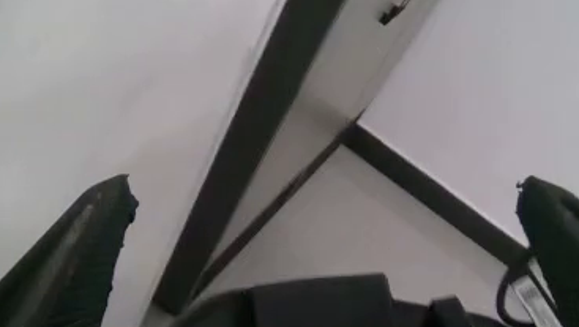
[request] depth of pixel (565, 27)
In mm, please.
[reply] 1152
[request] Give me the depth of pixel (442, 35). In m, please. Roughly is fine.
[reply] 1.30
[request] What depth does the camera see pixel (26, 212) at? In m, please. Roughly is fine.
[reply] 0.28
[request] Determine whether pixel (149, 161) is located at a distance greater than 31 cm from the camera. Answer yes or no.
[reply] Yes
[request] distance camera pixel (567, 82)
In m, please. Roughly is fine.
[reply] 1.15
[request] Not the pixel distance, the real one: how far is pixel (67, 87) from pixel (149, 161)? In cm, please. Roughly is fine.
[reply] 13
